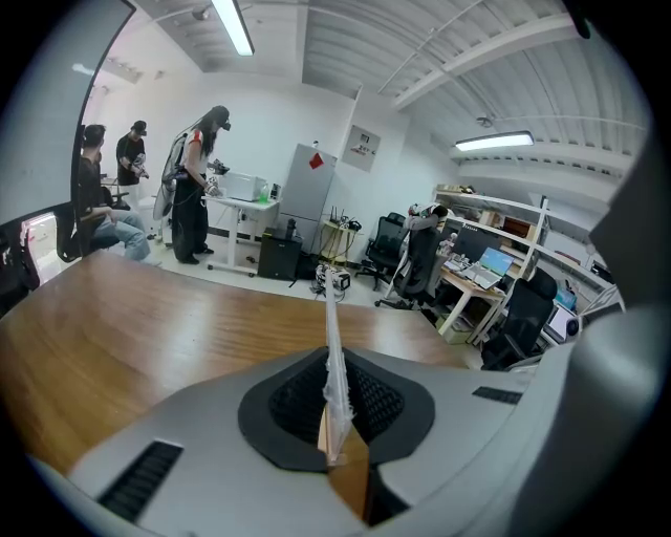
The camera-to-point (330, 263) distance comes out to 7 feet.
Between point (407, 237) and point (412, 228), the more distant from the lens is point (407, 237).
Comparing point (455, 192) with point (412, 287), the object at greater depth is point (455, 192).
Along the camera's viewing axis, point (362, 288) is 7 feet out.
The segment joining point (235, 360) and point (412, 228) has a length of 5 feet.
